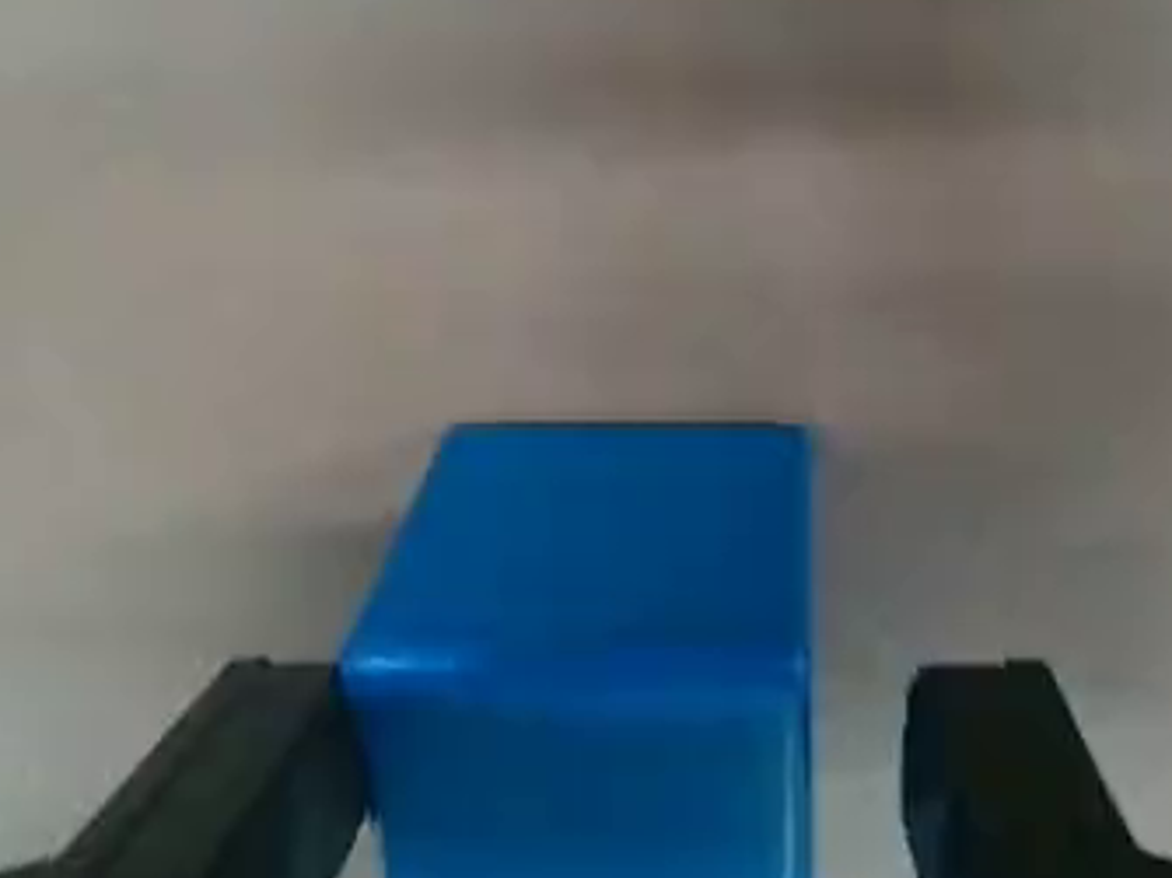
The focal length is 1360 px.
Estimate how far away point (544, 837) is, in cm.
14.6
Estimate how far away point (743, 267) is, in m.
0.172
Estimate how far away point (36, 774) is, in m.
0.214
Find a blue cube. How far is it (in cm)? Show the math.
Location: (575, 666)
Endpoints: (351, 701), (806, 701)
Apparent size = 806 − 351 = 455 px
True size ≈ 4.7 cm
Depth = focal length × true size ÷ apparent size = 1360 × 4.7 ÷ 455 = 14.0 cm
